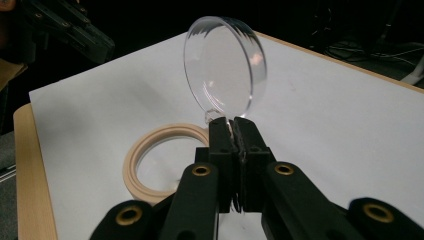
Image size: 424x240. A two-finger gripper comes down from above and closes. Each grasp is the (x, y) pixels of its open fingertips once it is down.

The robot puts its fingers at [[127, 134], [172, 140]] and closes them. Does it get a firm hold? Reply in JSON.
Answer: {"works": false, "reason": "finger_hits_object"}

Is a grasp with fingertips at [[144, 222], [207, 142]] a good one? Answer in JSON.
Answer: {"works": true}

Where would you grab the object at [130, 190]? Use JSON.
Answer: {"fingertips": [[126, 196], [214, 149]]}

